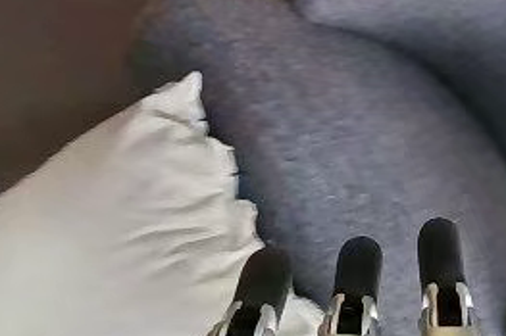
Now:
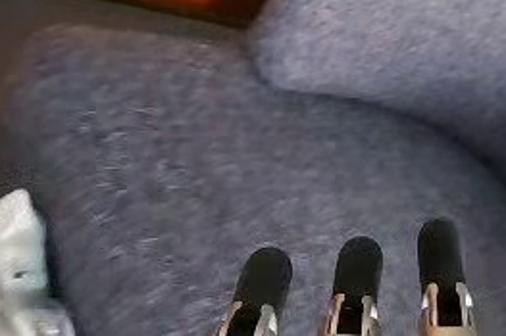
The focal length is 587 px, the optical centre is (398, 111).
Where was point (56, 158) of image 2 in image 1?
[203, 57]
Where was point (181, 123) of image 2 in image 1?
[266, 39]
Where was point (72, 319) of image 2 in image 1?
[233, 148]
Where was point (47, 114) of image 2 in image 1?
[189, 31]
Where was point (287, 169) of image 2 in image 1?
[330, 72]
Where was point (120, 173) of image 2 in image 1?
[246, 65]
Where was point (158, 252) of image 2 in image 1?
[277, 111]
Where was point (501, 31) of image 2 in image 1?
out of view
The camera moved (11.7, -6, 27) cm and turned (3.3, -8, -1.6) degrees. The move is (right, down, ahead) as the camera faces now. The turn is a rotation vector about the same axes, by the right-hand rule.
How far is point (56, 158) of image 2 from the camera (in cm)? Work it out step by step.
In image 1: (203, 57)
Lens distortion: small
Corrected for the turn = (203, 57) rotated by (-3.3, 8, 1.6) degrees = (292, 88)
Shift in x = 292 - 56 = 236 px
Pixels from centre = 292 - 398 = -106 px
Depth = (focal length * move right - pixels from centre * move ahead) / shift = (587 * 11.7 - (-106) * 27) / 236 = (6867.9 - (-2862)) / 236 = 9729.9 / 236 = 41.2 cm
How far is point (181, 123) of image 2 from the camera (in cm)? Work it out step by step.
In image 1: (266, 39)
Lens distortion: small
Corrected for the turn = (266, 39) rotated by (-3.3, 8, 1.6) degrees = (352, 72)
Shift in x = 352 - 181 = 171 px
Pixels from centre = 352 - 398 = -46 px
Depth = (focal length * move right - pixels from centre * move ahead) / shift = (587 * 11.7 - (-46) * 27) / 171 = (6867.9 - (-1242)) / 171 = 8109.9 / 171 = 47.4 cm
